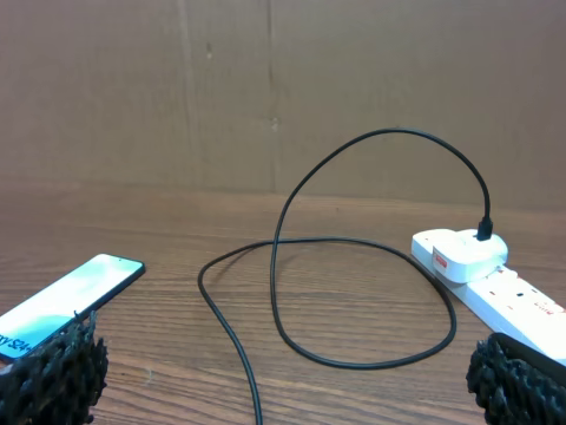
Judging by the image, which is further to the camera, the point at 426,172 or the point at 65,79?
the point at 65,79

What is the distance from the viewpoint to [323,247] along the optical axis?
0.490 meters

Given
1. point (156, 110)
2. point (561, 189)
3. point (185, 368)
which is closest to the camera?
point (185, 368)

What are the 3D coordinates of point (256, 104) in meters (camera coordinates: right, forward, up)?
(-0.041, 0.608, 0.171)

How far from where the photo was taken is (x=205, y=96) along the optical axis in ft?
2.041

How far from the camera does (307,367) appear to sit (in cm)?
31.9

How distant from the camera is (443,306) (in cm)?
37.8

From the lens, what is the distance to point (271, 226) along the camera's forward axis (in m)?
0.551

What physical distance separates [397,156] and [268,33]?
0.268 meters

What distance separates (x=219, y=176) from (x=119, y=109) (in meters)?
0.207

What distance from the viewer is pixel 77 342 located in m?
0.085

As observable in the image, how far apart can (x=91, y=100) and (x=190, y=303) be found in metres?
0.461

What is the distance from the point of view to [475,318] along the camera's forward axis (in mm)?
360

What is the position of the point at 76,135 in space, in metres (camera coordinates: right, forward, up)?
(-0.376, 0.707, 0.141)

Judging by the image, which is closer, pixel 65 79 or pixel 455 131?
pixel 455 131

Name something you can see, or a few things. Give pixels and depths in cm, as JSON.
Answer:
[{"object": "brown cardboard wall", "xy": [301, 82], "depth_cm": 57.8}]

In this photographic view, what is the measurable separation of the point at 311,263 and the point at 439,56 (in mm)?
339

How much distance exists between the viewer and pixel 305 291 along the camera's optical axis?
411mm
